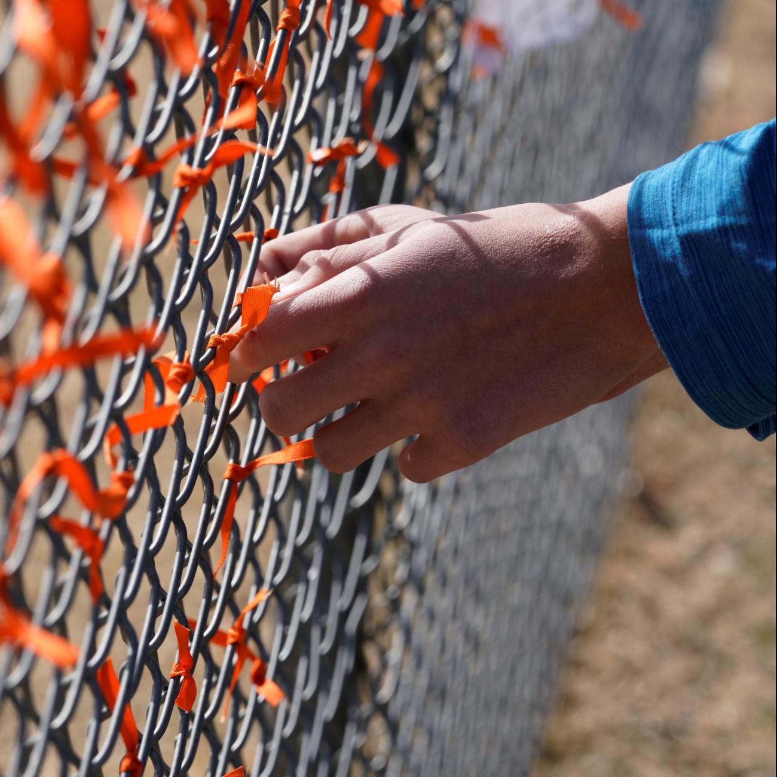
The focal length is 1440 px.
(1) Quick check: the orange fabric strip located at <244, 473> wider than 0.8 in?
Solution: Nope.
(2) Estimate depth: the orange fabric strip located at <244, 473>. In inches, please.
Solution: About 21.2 in from the camera.
